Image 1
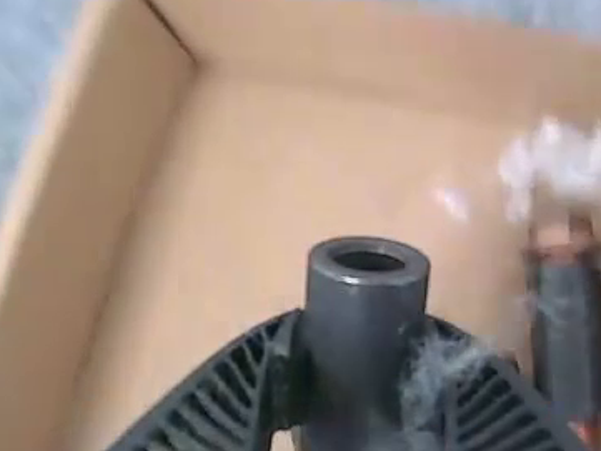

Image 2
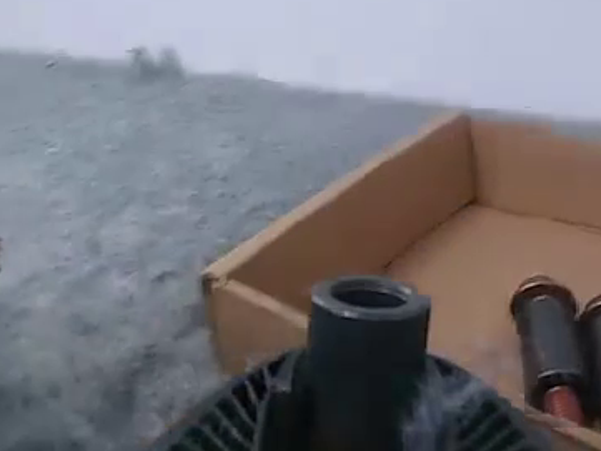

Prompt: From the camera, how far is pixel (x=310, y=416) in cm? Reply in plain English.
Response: I'd estimate 11.5 cm.

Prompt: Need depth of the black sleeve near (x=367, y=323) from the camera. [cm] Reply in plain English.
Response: Estimated at 10.4 cm.

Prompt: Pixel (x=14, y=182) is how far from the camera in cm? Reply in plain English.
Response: Close to 35.8 cm.

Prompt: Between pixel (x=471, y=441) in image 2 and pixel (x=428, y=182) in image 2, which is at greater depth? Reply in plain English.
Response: Pixel (x=428, y=182) in image 2 sits farther back.

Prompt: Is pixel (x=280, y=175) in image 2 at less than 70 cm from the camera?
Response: Yes

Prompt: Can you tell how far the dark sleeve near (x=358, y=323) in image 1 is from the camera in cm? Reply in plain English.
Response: Its depth is about 10.8 cm.

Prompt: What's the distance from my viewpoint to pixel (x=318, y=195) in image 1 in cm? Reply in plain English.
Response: 21.6 cm from the camera.

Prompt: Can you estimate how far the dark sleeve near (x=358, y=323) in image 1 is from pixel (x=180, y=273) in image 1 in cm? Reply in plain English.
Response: That's roughly 11.1 cm.

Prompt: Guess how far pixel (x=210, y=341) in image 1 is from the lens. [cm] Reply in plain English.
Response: It's roughly 20.4 cm from the lens.

